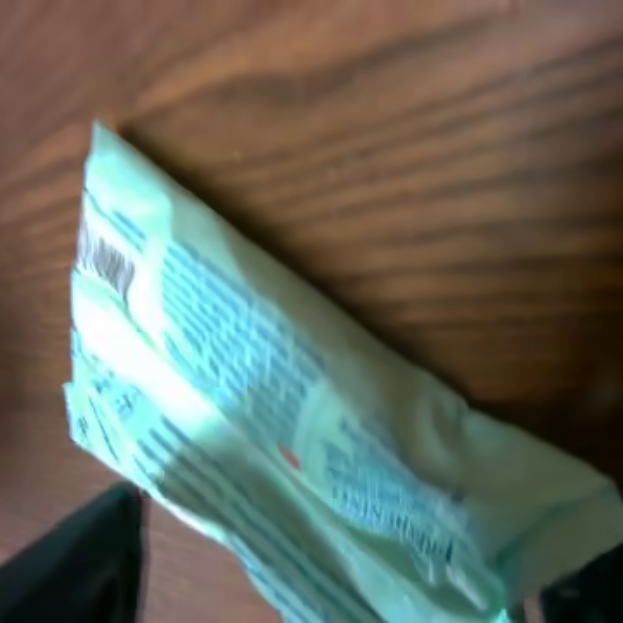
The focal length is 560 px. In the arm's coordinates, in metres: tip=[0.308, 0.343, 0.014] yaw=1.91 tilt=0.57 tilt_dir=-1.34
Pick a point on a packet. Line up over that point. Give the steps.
Packet: at (307, 416)
Spot straight below the gripper: (357, 508)
Offset right in the picture ≈ -0.011 m
Offset up in the picture ≈ 0.013 m
Picture right, in the arm's axes = (cos(yaw), sin(yaw)) = (cos(1.91), sin(1.91)) = (-0.333, 0.943)
Picture up, in the arm's axes = (-sin(yaw), cos(yaw)) = (-0.943, -0.333)
Move = offset right × picture right + offset up × picture up = -0.011 × (-0.333, 0.943) + 0.013 × (-0.943, -0.333) = (-0.009, -0.015) m
Goal = tip + move = (0.308, 0.343) + (-0.009, -0.015) = (0.299, 0.328) m
Distance to move = √((-0.009)² + (-0.015)²) = 0.017 m
Lined up before moving (within 0.02 m)? 0.017 < 0.02, so yes
